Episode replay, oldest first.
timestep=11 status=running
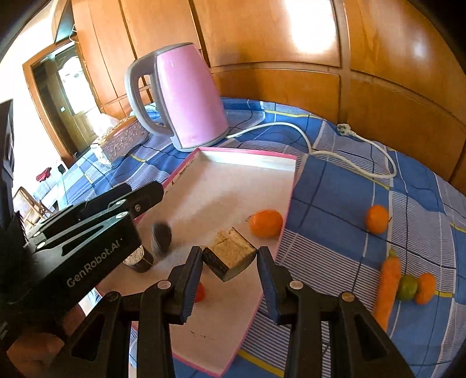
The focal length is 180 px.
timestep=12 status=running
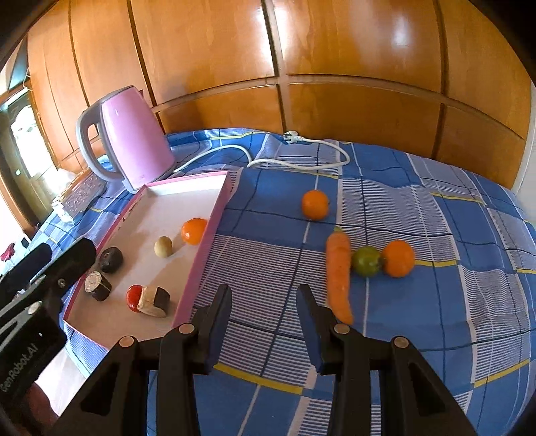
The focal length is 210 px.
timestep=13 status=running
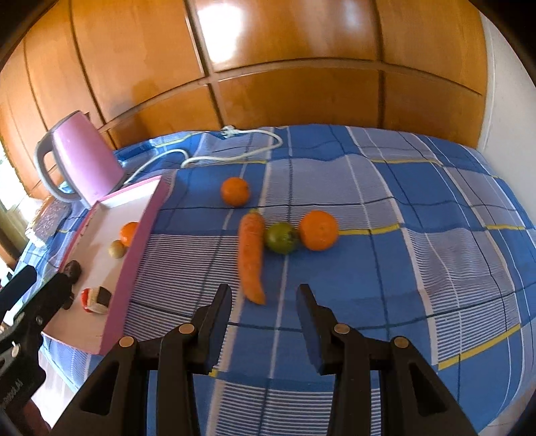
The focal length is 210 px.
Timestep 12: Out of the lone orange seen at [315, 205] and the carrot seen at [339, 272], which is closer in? The carrot.
